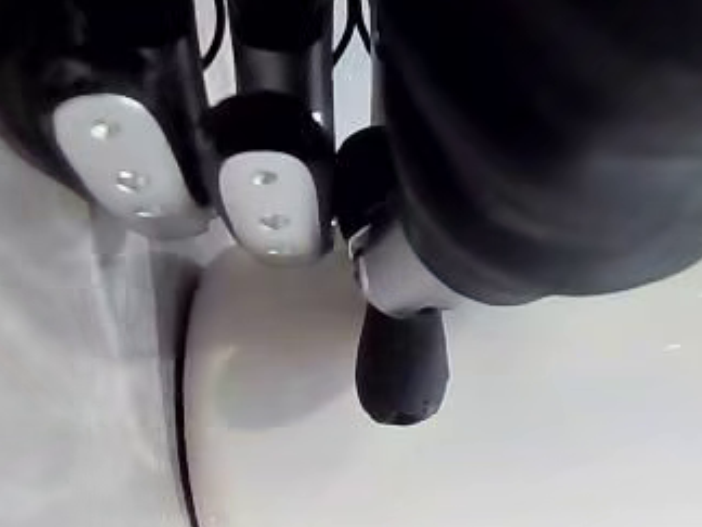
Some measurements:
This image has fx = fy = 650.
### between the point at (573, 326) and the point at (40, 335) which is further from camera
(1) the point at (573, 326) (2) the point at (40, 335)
1

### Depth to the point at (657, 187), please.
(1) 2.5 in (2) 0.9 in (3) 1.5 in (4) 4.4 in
1

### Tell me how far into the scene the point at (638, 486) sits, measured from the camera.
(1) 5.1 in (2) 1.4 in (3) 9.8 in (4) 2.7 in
1

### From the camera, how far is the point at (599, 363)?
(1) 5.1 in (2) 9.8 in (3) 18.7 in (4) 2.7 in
1

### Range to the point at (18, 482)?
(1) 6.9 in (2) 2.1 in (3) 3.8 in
3

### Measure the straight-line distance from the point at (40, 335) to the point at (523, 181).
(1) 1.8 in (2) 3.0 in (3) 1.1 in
2

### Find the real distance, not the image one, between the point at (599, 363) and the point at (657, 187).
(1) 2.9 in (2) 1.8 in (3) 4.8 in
1

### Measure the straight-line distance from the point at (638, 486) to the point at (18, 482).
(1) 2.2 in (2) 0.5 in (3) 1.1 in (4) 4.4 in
4

